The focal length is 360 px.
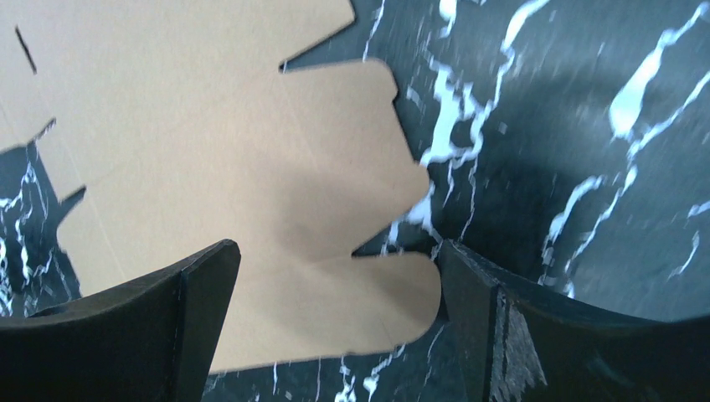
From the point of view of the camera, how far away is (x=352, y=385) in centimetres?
19.1

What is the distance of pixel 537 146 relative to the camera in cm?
13.0

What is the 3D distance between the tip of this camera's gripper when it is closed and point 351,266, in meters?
0.028

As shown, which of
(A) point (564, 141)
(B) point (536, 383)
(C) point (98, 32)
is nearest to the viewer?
(B) point (536, 383)

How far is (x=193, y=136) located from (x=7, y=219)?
0.234 metres

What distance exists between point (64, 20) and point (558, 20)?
0.866 ft

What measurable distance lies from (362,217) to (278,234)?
0.049 meters

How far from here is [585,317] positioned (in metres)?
0.067

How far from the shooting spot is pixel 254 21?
6.47 inches

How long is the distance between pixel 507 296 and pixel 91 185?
265 mm

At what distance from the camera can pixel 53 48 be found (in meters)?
0.224

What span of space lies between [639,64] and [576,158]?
0.033m

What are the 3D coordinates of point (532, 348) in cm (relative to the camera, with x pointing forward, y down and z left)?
(7.4, 3.0, -3.6)

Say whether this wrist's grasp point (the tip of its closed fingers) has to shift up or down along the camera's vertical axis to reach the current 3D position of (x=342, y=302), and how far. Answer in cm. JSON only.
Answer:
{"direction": "down", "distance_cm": 3.1}

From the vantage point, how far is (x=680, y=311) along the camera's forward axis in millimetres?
124

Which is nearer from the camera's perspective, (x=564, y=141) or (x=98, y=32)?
(x=564, y=141)

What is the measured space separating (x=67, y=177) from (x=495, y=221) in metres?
0.278

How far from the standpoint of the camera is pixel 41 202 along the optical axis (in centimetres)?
27.2

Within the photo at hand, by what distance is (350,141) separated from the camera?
0.159 metres

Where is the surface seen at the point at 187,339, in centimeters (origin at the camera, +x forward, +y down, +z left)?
(10.4, 3.9, 4.9)

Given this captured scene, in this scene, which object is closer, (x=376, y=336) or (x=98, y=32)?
(x=376, y=336)

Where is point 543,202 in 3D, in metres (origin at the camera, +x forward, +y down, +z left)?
(0.134, -0.001, -0.070)

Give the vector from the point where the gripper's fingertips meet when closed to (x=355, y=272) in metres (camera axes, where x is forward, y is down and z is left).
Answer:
(0.024, 0.015, -0.008)

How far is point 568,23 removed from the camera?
118 mm

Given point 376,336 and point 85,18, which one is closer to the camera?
point 376,336

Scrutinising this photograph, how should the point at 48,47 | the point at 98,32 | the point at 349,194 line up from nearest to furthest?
the point at 349,194
the point at 98,32
the point at 48,47

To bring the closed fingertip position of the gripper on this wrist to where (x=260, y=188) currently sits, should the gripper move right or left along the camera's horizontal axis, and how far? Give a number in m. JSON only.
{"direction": "left", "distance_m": 0.040}
